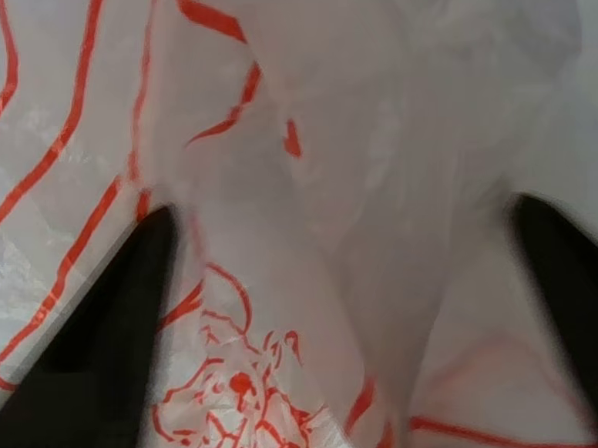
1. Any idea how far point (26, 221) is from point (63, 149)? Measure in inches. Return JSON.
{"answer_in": 0.9}
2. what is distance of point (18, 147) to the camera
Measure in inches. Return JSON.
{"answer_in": 5.6}
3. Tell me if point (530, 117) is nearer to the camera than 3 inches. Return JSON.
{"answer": false}
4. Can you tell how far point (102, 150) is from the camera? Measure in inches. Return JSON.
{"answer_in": 5.7}
